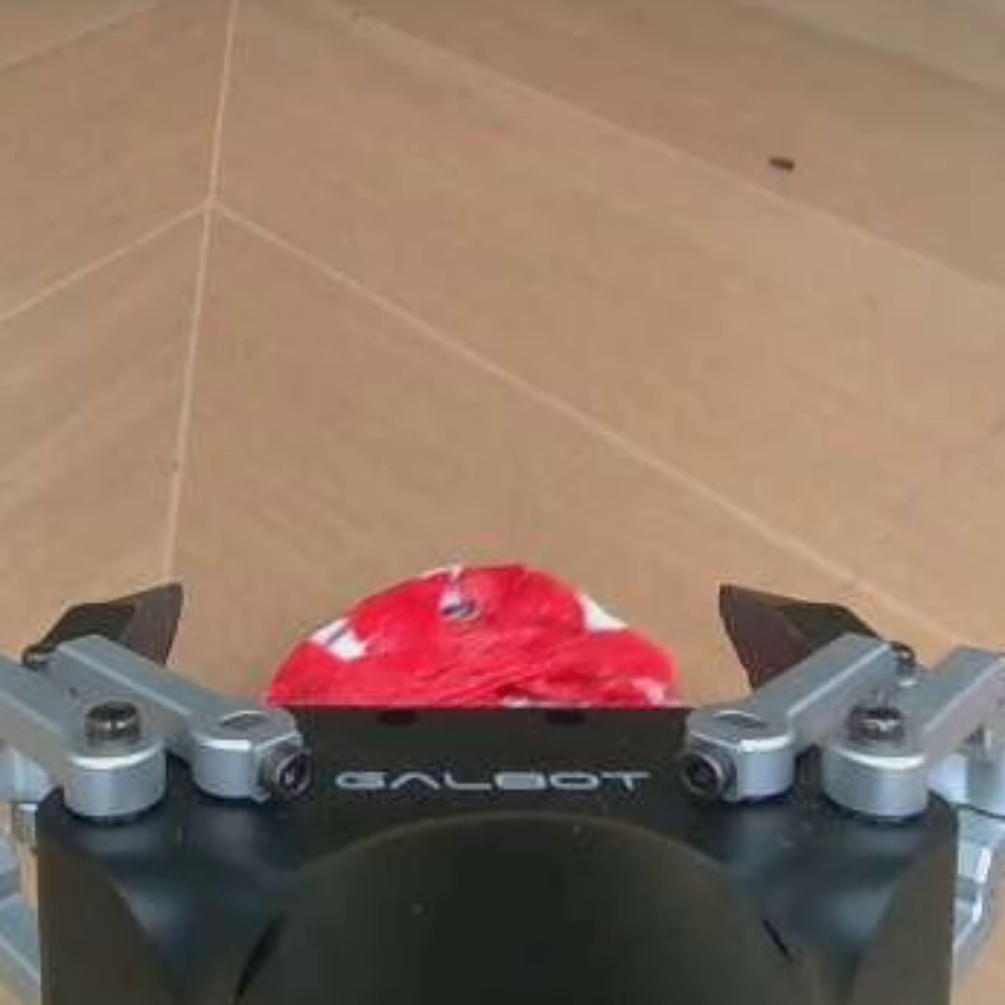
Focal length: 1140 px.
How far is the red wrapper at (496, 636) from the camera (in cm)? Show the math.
Real size ≈ 7.4 cm
Edges: (303, 638), (647, 636)
Size in the image = sqrt((647 - 303)^2 + (638 - 636)^2) = 344 px
Depth = focal length * real size / size in the image = 1140 * 7.4 / 344 = 24.5 cm
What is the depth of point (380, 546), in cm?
29.9
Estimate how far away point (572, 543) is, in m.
0.300
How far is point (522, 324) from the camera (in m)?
0.365
